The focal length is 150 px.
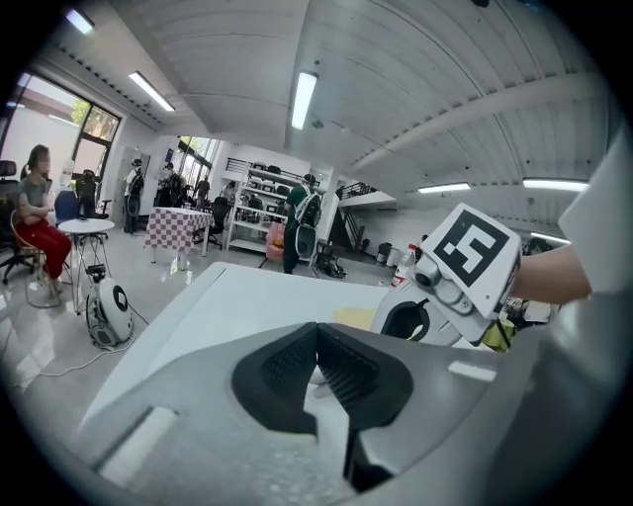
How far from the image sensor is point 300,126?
212.9 cm

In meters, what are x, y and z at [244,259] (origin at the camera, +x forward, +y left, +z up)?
(2.973, 1.499, -0.201)

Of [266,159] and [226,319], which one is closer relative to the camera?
[226,319]

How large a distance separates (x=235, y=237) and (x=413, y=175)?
16.335 ft

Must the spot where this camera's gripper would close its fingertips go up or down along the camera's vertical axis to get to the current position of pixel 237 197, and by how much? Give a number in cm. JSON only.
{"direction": "up", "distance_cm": 123.4}

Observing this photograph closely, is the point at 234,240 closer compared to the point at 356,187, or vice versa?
the point at 234,240

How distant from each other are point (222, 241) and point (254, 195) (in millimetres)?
1381

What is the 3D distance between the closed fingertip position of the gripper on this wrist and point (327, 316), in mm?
254

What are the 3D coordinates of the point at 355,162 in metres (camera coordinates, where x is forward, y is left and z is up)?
(3.697, -1.098, 2.417)

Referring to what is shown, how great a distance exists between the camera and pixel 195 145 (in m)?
3.81

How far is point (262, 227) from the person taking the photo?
359.6 centimetres

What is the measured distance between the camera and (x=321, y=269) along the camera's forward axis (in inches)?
147.33

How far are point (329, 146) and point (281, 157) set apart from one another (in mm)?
2097

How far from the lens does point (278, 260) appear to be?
2849 millimetres

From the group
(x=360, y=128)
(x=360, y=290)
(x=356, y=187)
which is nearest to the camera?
(x=360, y=290)

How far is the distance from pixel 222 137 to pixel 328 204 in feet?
11.32

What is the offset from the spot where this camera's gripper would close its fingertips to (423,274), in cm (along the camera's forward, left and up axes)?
(2.2, -10.2, 2.8)

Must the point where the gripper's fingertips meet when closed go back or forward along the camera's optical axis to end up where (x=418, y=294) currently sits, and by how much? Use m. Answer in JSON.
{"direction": "forward", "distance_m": 0.036}

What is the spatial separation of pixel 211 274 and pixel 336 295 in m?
0.38

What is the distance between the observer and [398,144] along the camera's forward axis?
2.24m

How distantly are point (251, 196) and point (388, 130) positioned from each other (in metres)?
3.19

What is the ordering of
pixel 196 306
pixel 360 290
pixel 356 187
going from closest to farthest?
pixel 196 306, pixel 360 290, pixel 356 187

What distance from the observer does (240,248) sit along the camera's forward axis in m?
3.58

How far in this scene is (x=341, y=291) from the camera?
20.55 inches

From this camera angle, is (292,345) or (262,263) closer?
(292,345)

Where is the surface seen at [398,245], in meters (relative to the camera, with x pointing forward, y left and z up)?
(5.126, -3.058, 0.162)

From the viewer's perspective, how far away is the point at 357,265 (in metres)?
4.54
